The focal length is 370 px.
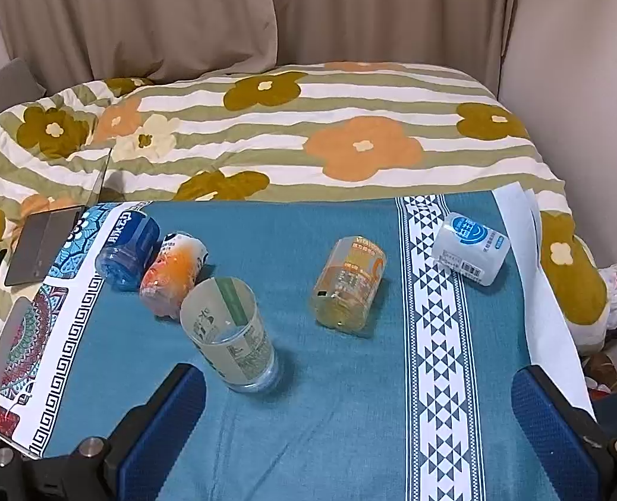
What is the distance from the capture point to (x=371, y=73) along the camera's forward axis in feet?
3.710

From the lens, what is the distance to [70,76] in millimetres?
1295

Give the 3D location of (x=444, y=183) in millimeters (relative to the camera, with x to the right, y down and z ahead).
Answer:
(298, -150, 758)

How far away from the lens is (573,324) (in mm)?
491

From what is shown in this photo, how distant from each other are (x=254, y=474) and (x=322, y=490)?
0.063 metres

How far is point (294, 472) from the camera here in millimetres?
278

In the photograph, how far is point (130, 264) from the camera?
1.330 feet

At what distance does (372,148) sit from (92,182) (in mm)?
824

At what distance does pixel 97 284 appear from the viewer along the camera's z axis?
0.449 metres

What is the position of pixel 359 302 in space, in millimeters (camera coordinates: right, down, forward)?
(47, 48, 333)

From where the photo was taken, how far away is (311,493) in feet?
0.867

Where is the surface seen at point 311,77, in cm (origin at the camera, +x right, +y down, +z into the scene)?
(-0.2, -57.9, 113.0)

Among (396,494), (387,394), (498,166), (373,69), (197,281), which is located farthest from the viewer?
(373,69)

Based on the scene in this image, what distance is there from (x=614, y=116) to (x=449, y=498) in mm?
911

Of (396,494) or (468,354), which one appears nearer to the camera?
(396,494)

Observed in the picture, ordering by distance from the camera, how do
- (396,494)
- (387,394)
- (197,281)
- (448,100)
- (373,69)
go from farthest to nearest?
(373,69) > (448,100) > (197,281) > (387,394) > (396,494)

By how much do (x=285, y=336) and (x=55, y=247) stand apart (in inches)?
30.51

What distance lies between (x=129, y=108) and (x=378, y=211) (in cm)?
116.4

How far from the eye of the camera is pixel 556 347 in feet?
0.866

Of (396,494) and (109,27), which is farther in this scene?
(109,27)

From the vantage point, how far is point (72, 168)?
101.3cm

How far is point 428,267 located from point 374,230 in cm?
8.5

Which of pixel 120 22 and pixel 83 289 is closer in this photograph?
pixel 83 289
